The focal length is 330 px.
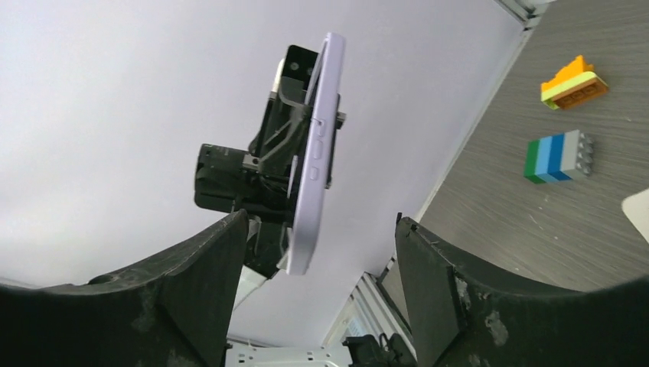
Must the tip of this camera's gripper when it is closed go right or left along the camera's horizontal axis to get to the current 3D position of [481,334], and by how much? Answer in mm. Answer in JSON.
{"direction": "right", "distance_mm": 34}

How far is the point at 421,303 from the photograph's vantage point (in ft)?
0.346

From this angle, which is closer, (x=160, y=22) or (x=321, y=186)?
(x=321, y=186)

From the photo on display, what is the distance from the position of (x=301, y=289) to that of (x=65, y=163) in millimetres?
580

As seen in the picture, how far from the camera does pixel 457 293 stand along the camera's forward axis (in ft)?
0.255

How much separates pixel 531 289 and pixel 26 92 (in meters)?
0.793

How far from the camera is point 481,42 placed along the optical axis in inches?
29.60

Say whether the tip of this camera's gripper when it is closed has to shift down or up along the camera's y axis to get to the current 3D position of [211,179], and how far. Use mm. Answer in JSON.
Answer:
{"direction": "up", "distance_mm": 23}

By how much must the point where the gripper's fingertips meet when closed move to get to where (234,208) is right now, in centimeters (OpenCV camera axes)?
(-10.0, 1.0, 22.2)

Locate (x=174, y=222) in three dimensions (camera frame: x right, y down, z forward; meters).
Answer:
(-0.332, 0.083, 0.718)

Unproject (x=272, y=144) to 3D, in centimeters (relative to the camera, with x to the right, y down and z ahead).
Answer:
(-4.5, -3.3, 27.7)

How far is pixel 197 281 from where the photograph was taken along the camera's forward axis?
0.091 metres

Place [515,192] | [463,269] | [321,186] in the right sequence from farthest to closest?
[515,192] > [321,186] > [463,269]

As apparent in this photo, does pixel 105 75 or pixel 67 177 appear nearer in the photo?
pixel 105 75

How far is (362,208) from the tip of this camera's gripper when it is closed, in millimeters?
674

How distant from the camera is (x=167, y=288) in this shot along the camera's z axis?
0.244ft

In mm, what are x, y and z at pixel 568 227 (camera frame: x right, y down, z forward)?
(343, 61, 464)

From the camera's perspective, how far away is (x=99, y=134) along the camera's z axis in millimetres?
630

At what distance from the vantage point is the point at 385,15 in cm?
68.5

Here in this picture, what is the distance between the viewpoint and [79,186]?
651 millimetres

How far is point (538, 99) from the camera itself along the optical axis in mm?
599

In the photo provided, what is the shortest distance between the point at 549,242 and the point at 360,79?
46.6 centimetres

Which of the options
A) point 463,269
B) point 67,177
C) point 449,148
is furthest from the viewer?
point 449,148

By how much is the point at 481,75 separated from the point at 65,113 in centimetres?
87.7

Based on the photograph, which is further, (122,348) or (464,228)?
(464,228)

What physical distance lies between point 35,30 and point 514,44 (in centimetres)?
94.1

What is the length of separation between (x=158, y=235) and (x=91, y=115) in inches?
10.72
